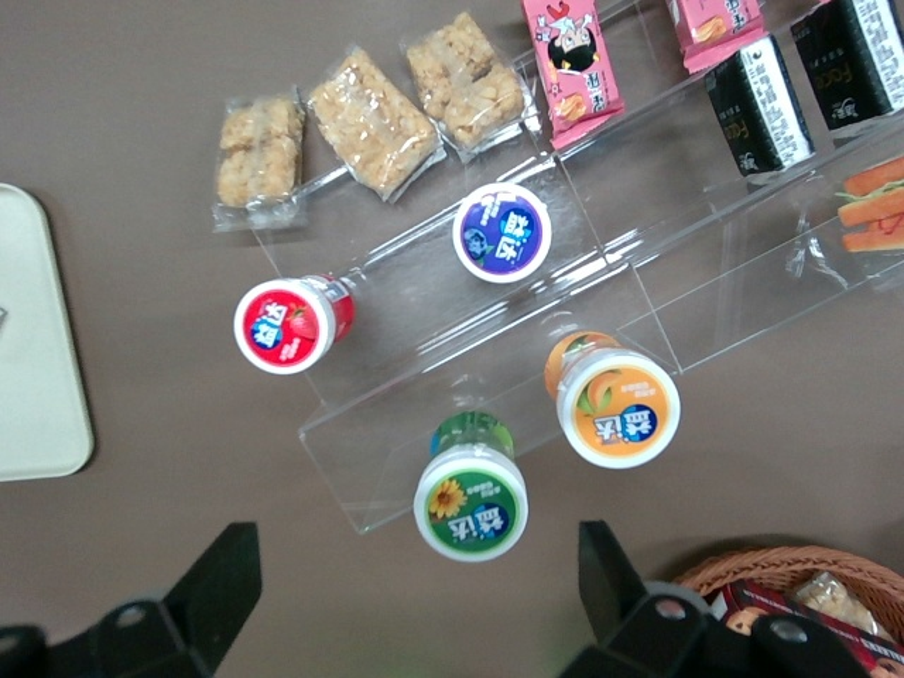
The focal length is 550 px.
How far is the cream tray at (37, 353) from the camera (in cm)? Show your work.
Actual span ≈ 24.0 cm
Opposite edges: (48, 219), (48, 478)
Apparent span = 478 - 219 = 259 px
Depth = focal length * actual span / apparent span = 550 * 24.0 / 259 = 51.0 cm
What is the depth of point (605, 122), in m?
0.40
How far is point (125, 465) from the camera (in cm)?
50.9
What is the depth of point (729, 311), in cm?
46.6
